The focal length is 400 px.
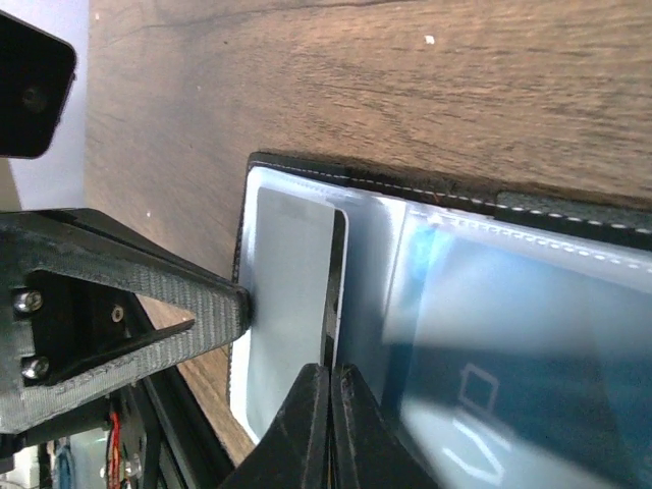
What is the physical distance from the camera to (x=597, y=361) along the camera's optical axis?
58 mm

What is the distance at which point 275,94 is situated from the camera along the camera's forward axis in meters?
0.138

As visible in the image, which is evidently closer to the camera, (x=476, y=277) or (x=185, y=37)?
(x=476, y=277)

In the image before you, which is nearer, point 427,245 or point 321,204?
point 427,245

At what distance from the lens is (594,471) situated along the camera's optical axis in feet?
0.191

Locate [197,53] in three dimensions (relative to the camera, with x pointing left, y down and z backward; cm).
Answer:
(6.2, -9.4, -19.3)

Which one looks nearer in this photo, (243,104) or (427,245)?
(427,245)

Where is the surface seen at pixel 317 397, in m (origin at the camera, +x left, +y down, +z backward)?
(0.001, 0.029, -0.075)

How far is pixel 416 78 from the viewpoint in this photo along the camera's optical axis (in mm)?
91

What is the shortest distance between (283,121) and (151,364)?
9.0cm

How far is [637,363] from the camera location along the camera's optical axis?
0.178 feet

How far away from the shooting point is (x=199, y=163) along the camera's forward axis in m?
0.193

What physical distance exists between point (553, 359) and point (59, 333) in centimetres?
14.2

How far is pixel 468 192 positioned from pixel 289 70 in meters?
0.080

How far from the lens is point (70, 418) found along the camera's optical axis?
0.287m

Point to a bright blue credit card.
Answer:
(508, 398)

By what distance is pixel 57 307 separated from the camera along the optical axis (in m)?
0.129

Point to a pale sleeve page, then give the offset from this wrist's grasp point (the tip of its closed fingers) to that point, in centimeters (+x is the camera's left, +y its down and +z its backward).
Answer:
[290, 284], offset (1.1, -2.3, -2.1)
